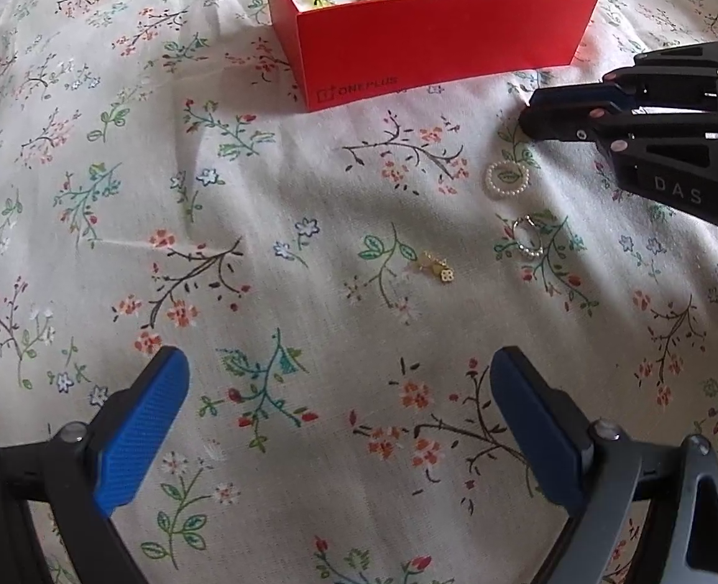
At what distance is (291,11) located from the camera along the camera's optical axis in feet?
0.409

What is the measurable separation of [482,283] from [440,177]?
4.9 cm

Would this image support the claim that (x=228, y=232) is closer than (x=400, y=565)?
No

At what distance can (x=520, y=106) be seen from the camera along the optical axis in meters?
0.172

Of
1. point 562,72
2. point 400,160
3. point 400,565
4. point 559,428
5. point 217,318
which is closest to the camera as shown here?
point 559,428

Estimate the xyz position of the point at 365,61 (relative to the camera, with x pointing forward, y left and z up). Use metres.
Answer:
(0.151, -0.004, 0.104)

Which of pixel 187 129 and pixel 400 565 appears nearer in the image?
pixel 400 565

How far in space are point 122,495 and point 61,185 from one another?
171 mm

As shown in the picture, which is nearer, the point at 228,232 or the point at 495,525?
the point at 495,525

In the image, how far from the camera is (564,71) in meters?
0.183

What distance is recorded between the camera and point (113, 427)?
69mm

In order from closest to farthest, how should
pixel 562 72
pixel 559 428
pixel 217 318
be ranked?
pixel 559 428
pixel 217 318
pixel 562 72

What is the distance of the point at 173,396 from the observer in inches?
3.91

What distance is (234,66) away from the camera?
17.4 cm

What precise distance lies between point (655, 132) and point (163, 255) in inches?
7.90

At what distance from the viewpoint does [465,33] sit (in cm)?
14.9

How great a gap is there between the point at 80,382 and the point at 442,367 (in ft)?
0.465

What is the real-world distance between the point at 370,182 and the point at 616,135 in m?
0.107

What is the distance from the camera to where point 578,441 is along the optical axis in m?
0.069

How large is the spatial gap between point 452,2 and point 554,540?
0.226 m

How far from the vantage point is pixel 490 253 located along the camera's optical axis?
5.82 inches

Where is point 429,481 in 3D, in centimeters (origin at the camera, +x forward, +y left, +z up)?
(11.9, -2.5, -6.6)

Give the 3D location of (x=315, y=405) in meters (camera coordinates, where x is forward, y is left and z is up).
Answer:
(0.128, 0.015, -0.040)
